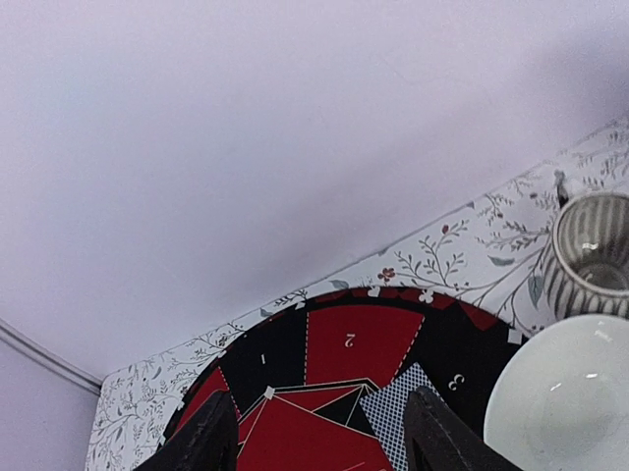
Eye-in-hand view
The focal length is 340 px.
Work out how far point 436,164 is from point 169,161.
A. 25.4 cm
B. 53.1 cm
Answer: A. 25.4 cm
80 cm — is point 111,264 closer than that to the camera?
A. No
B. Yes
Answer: B. Yes
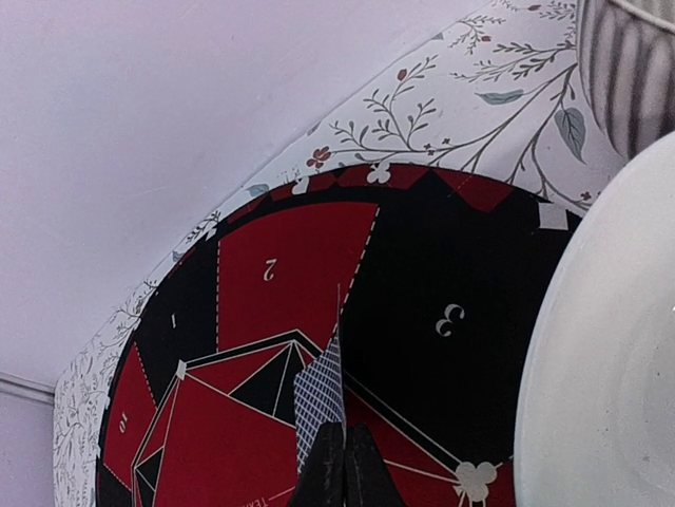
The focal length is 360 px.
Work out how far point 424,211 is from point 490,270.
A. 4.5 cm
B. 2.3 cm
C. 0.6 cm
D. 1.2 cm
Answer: A. 4.5 cm
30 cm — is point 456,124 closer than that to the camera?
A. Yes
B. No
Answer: A. Yes
